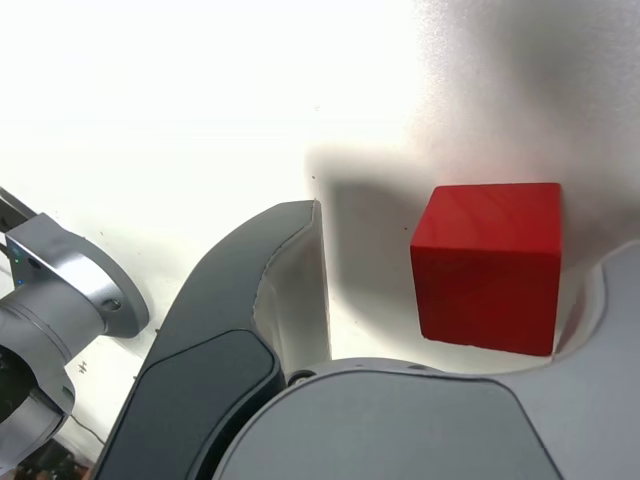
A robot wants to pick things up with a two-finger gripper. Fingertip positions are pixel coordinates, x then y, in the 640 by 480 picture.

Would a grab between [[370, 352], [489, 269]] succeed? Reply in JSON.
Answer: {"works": false, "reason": "finger_hits_object"}

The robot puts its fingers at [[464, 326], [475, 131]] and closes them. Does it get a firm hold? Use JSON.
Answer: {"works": true}

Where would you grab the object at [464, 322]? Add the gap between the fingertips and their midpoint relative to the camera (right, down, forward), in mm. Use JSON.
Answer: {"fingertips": [[403, 242], [596, 251]], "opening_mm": 63, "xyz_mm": [62, 2, 139]}

